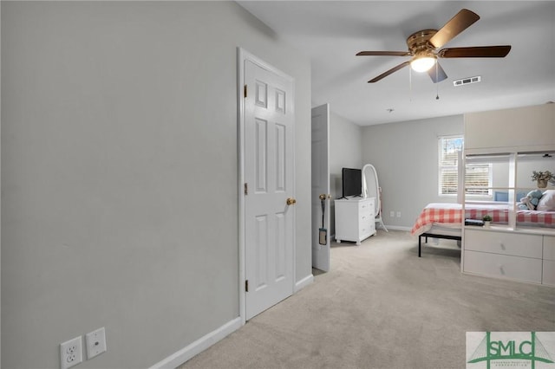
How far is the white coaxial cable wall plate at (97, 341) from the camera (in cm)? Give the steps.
Endpoints: (104, 327), (87, 359)
Actual size ≈ 16.7 cm
Size in pixels = √((104 - 87)² + (359 - 327)²) = 36 px
Focal length ≈ 280 px
Depth = focal length × actual size / size in pixels = 280 × 16.7 / 36 = 129.9 cm
